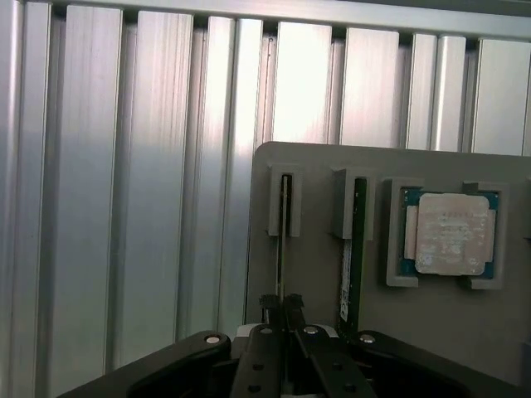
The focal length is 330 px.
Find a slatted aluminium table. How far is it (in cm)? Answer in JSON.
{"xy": [125, 208], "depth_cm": 18.8}
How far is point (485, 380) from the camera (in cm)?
7.9
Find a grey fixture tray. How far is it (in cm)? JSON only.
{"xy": [431, 332], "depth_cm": 18.5}
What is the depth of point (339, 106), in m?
0.19
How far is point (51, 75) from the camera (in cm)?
18.6
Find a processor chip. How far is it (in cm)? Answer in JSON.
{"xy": [448, 233], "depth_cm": 17.2}
